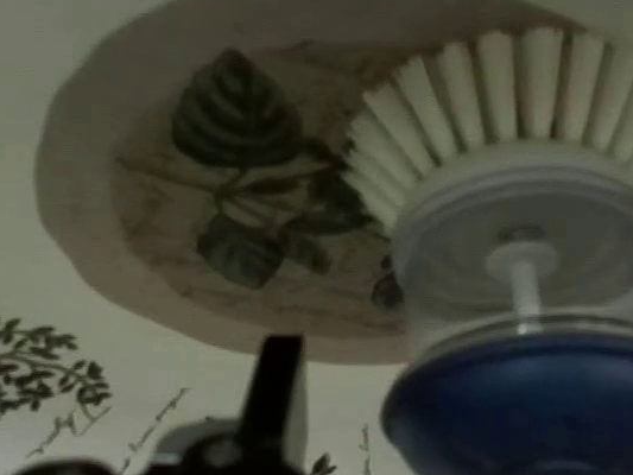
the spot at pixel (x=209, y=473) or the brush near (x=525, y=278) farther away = brush near (x=525, y=278)
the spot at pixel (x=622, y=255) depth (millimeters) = 154
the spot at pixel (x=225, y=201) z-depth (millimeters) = 208
